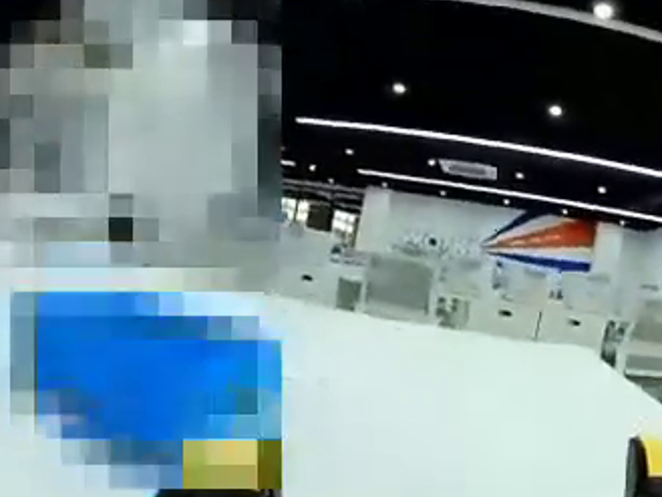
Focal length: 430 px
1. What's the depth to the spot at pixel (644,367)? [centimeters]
Looks like 193 cm.
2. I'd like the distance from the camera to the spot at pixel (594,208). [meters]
Depth: 4.23 m.
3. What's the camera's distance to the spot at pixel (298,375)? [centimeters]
Maybe 54 cm.
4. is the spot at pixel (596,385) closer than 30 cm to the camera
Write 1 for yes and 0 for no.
0
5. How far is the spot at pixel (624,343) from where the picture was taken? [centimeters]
197 cm or so.
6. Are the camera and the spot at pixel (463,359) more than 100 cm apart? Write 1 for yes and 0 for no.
0
